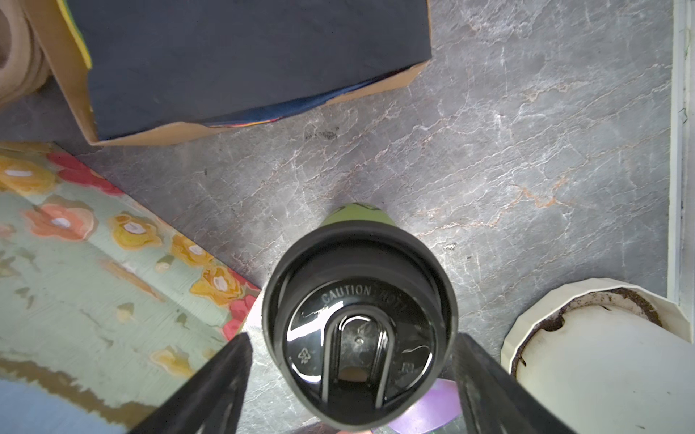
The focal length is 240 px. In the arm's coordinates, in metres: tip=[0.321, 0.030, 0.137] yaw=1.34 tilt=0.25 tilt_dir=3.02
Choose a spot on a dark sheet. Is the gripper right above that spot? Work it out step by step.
Dark sheet: pixel (192, 60)
Where the gripper would land: (349, 336)
Gap right in the image ≈ -0.092 m
Gap up in the image ≈ 0.118 m
Image right, in the arm's axes = (cos(yaw), sin(yaw)) = (cos(1.34), sin(1.34)) = (0.229, 0.973)
Image up, in the arm's axes = (-sin(yaw), cos(yaw)) = (-0.973, 0.229)
Move = gap right × image right + gap up × image up = -0.092 × (0.229, 0.973) + 0.118 × (-0.973, 0.229) = (-0.136, -0.062) m
New position = tip + move = (0.321, 0.030) + (-0.136, -0.062) = (0.185, -0.032) m
Length of the move = √((-0.136)² + (-0.062)²) = 0.149 m
Lined up (within 0.02 m)? 0.149 ≥ 0.02, so no
